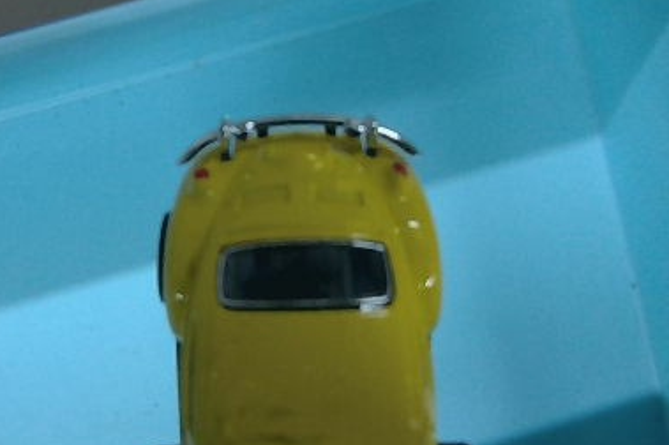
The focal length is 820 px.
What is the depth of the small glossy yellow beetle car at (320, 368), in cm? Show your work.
True size ~ 4.2 cm
Edge pixels: (180, 370), (430, 367)
Apparent size = sqrt((430 - 180)**2 + (370 - 367)**2) = 250 px
Distance from the camera = focal length * true size / apparent size = 820 * 4.2 / 250 = 13.8 cm
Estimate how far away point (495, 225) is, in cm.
28.8
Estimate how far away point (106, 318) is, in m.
0.280
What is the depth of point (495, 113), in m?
0.282
